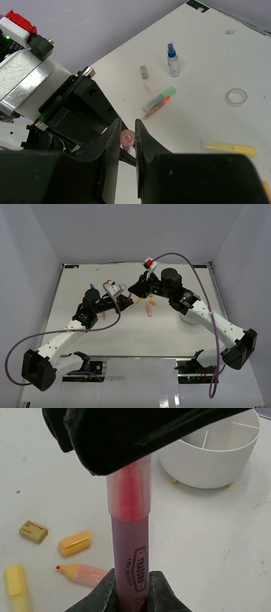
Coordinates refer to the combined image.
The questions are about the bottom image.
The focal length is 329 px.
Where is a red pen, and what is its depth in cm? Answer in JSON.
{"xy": [132, 533], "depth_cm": 9.5}
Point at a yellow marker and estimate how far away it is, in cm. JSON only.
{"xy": [18, 592], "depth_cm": 39.4}
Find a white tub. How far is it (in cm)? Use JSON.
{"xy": [210, 462], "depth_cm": 46.2}
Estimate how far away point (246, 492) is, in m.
0.534
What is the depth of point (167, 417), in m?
0.070
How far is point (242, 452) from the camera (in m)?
0.461
